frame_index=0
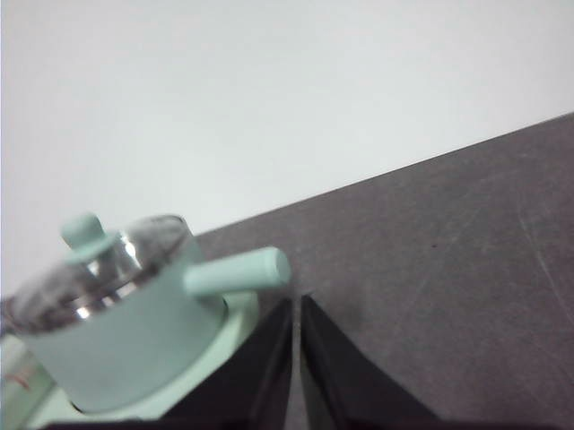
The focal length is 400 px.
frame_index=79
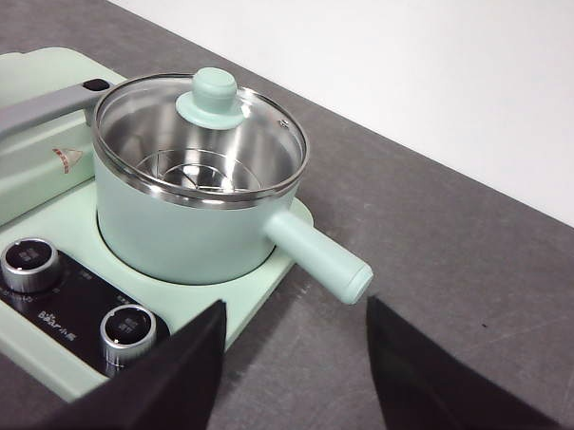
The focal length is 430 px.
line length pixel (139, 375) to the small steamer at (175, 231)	21.2 centimeters
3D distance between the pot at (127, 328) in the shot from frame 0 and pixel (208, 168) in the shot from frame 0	50.5 centimeters
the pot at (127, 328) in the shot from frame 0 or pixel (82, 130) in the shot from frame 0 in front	the pot at (127, 328) in the shot from frame 0
